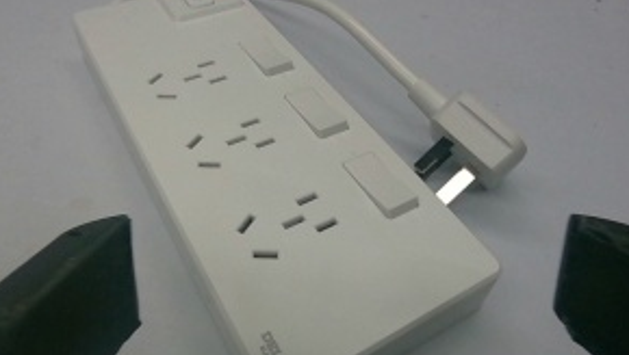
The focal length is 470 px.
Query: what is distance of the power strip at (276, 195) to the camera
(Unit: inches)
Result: 6.5in
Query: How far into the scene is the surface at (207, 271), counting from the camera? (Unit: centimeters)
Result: 14.5cm
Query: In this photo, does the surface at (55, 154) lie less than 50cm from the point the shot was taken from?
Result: yes
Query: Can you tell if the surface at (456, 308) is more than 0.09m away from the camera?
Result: yes
